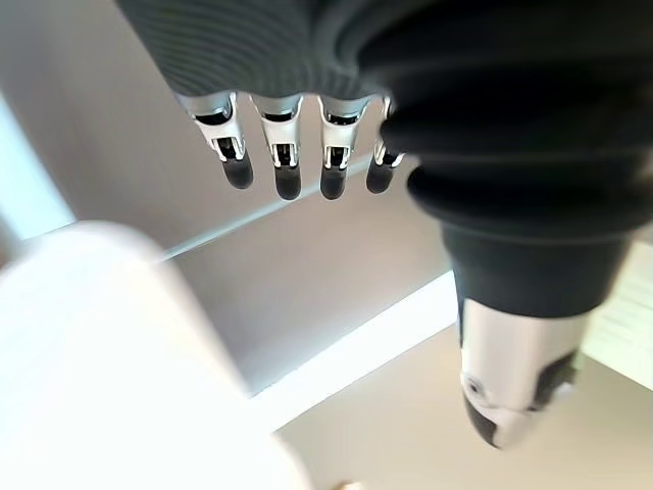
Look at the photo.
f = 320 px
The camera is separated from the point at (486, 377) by 8.8 cm.
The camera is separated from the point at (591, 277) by 6.7 cm.
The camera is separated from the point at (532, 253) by 6.7 cm.
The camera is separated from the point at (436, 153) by 6.4 cm.
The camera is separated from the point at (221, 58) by 7.6 cm.
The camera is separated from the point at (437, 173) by 7.3 cm.
